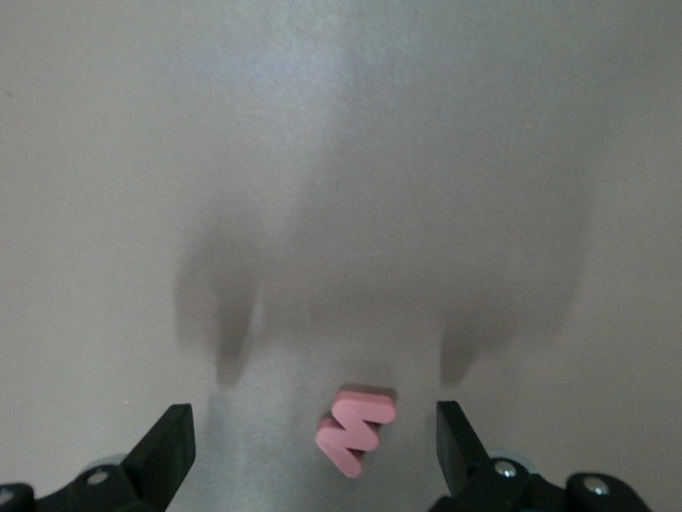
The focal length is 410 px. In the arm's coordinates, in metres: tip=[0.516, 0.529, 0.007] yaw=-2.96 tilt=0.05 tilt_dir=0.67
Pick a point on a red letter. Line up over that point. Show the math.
Red letter: at (358, 431)
Where the gripper would land: (318, 394)
Gap right in the image ≈ 0.017 m
Gap up in the image ≈ -0.012 m
Image right, in the arm's axes = (cos(yaw), sin(yaw)) = (cos(-2.96), sin(-2.96)) = (-0.984, -0.181)
Image up, in the arm's axes = (-sin(yaw), cos(yaw)) = (0.181, -0.984)
Move = gap right · image right + gap up · image up = 0.017 · (-0.984, -0.181) + (-0.012) · (0.181, -0.984) = (-0.019, 0.009) m
New position = tip + move = (0.516, 0.529) + (-0.019, 0.009) = (0.497, 0.538) m
Length of the move = √((-0.019)² + 0.009²) = 0.021 m
Lined up already (within 0.02 m)? 0.021 ≥ 0.02, so no
